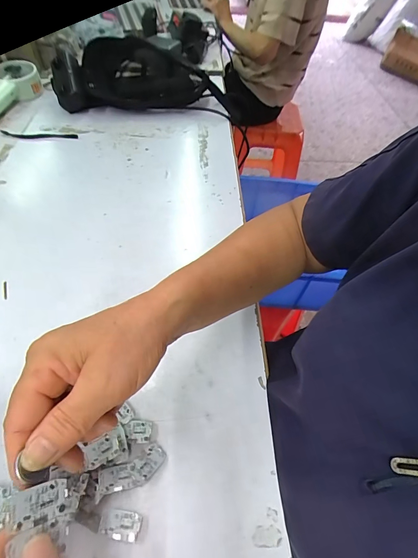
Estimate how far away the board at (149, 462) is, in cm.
26.7
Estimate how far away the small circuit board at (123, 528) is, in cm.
24.4
